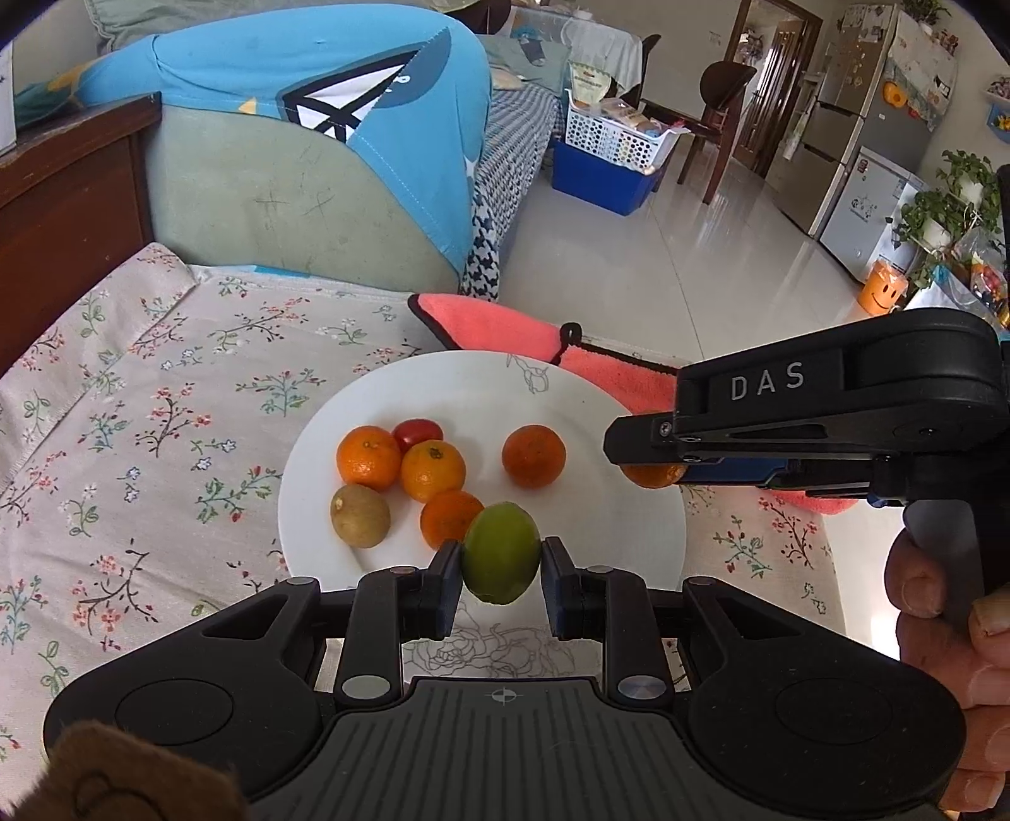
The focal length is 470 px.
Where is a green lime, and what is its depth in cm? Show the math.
Location: (503, 537)
Edge pixels: (501, 503), (501, 604)
Size in the image = 604 - 503 = 101 px
Real size ≈ 3.2 cm
Depth = focal length · real size / size in the image = 470 · 3.2 / 101 = 14.9 cm
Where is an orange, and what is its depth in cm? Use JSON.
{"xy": [370, 451], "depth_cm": 21.4}
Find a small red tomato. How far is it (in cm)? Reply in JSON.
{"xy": [411, 431], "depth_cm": 23.5}
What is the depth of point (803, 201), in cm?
231.2
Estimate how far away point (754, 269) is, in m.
1.53
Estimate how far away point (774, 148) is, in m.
3.17
